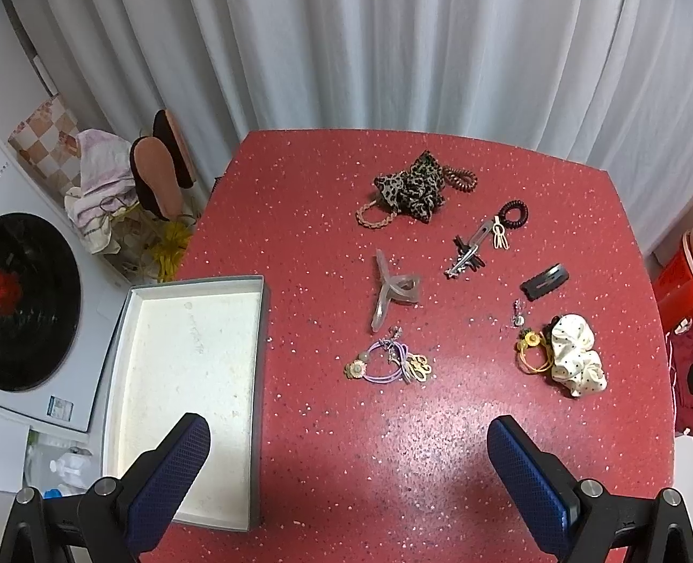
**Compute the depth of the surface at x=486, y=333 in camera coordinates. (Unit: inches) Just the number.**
14.4

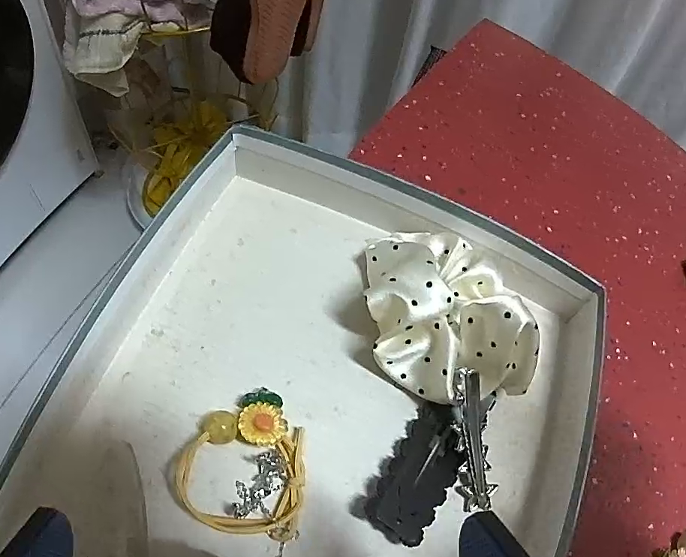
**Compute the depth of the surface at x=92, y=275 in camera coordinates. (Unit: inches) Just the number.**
32.9

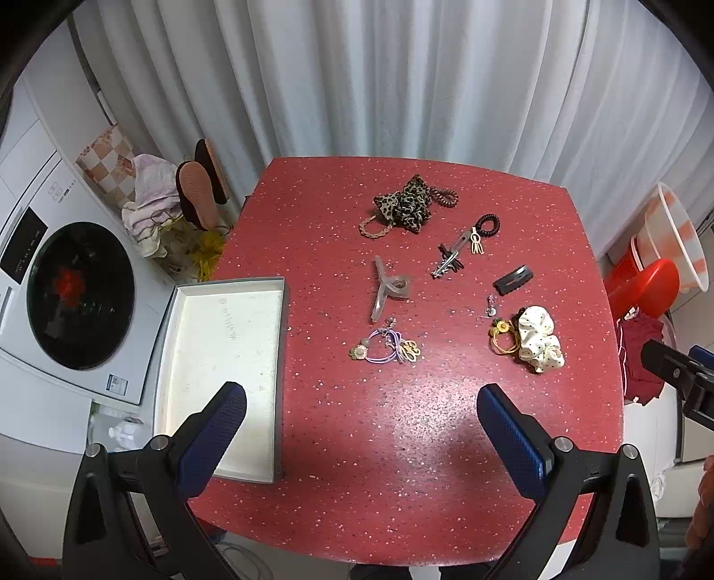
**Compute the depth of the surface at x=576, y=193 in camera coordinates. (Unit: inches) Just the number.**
26.8

